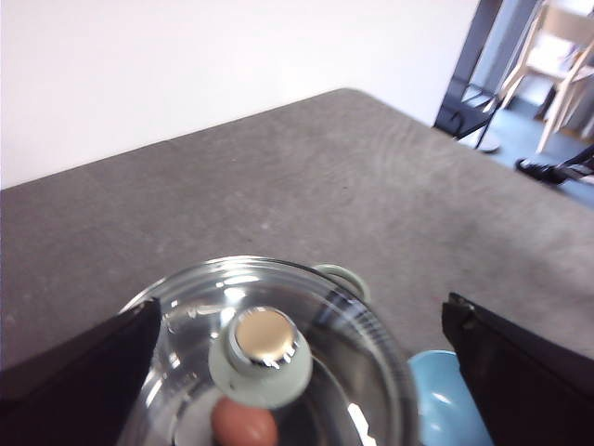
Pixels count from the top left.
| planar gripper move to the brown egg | Left: 5.3 cm; down: 20.6 cm. |
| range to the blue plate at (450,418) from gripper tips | 38.7 cm. |
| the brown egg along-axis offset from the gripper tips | 15.4 cm. |
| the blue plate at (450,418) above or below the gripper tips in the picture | Below. |
